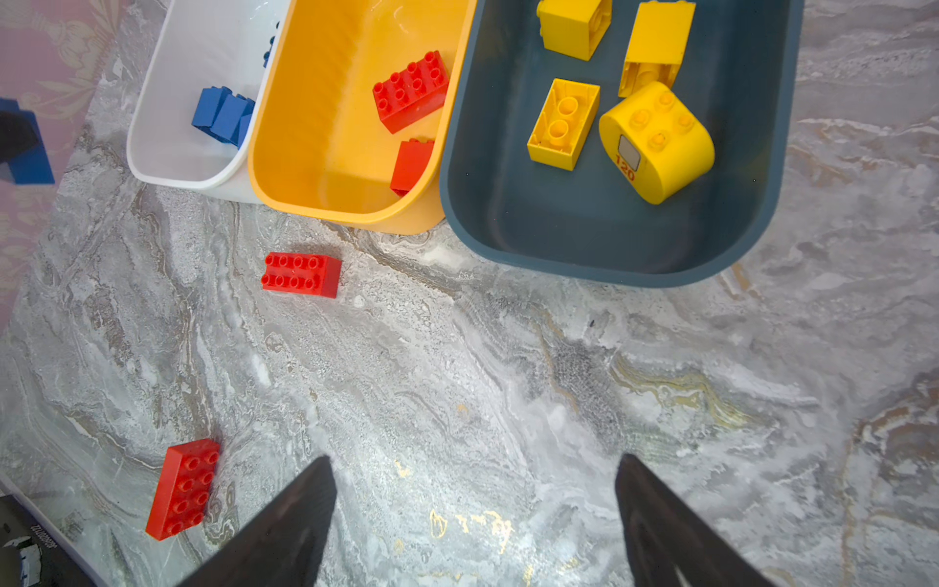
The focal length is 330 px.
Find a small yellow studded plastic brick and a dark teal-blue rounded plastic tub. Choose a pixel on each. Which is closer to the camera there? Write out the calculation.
Small yellow studded plastic brick: at (657, 141), depth ≈ 18.3 cm
Dark teal-blue rounded plastic tub: at (539, 216), depth ≈ 23.5 cm
Compare the depths: 18.3 < 23.5
Closer: small yellow studded plastic brick
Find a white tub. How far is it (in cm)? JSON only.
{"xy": [213, 43], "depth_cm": 35.2}
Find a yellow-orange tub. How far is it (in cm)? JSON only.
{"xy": [324, 147], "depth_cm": 30.3}
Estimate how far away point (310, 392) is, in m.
0.28
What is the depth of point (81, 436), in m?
0.36
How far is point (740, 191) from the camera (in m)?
0.17
